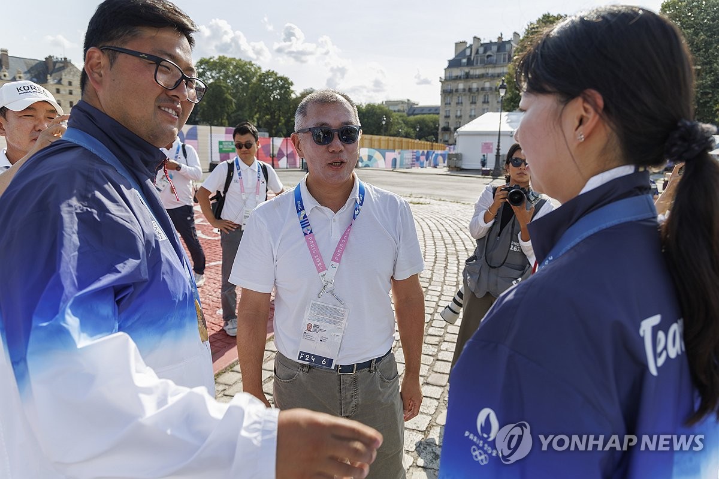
The man wearing dark sunglasses at 334,285 less wide than 0.35 metres?
=> nope
For the log: distance between the man wearing dark sunglasses at 334,285 and the photographer holding camera at 499,242? Answer in a sentence.
=> Going straight from the man wearing dark sunglasses at 334,285 to the photographer holding camera at 499,242 covers 0.87 metres.
What's nearer the camera in this picture, the photographer holding camera at 499,242 or the man wearing dark sunglasses at 334,285? Answer in a sentence.
=> Depth-wise, of the photographer holding camera at 499,242 and the man wearing dark sunglasses at 334,285, the nearer is the man wearing dark sunglasses.
What's the spatial distance between the white polo sleeve at 407,245 and the blue lanyard at 123,171? Answer in a sentence.
=> From the white polo sleeve at 407,245 to the blue lanyard at 123,171 it is 0.73 metres.
